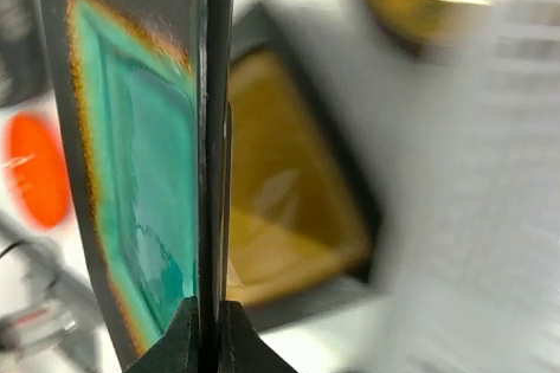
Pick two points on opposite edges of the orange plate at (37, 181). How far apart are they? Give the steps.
True size ≈ 14.8 cm
Edges: (25, 113), (47, 228)
Size in pixels = sqrt((47 - 25)^2 + (228 - 113)^2) = 117 px
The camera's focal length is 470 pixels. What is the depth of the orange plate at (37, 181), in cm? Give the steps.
Distance = focal length * true size / size in pixels = 470 * 14.8 / 117 = 59.5 cm
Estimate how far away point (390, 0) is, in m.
0.243
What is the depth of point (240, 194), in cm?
35.4
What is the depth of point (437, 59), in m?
0.236
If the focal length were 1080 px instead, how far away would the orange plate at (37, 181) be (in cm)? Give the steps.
Distance = focal length * true size / size in pixels = 1080 * 14.8 / 117 = 136.6 cm
